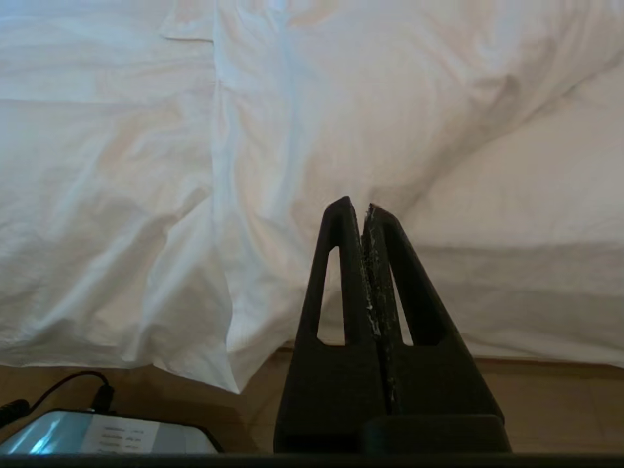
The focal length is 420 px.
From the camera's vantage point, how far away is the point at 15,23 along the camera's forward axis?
1.875 feet

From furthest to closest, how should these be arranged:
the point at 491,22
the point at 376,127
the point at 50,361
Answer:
the point at 50,361 > the point at 491,22 > the point at 376,127

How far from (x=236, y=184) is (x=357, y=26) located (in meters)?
0.214

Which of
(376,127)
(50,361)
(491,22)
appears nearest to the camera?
(376,127)

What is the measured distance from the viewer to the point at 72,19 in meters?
0.559

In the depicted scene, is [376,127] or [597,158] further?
[597,158]

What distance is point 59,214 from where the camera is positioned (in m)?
0.405

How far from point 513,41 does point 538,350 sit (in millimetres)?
369

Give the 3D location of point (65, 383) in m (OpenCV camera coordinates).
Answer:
(-0.452, 0.275, 0.787)

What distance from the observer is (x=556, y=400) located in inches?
29.58

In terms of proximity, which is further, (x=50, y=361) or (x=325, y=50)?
(x=50, y=361)

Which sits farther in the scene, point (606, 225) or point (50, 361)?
point (50, 361)

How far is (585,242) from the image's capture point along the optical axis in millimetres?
391

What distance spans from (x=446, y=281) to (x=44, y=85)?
1.600 feet

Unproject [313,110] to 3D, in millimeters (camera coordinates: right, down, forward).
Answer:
(1, -108, 371)

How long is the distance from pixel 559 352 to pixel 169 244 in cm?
48.1

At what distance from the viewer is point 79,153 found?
0.414 metres

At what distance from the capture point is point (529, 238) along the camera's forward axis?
0.397 m

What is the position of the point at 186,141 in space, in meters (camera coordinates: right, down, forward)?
(-0.121, -0.089, 0.413)

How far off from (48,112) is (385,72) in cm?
34.6

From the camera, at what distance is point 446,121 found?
1.174 feet

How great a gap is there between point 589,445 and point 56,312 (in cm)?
84.5

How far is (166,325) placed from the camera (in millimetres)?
410
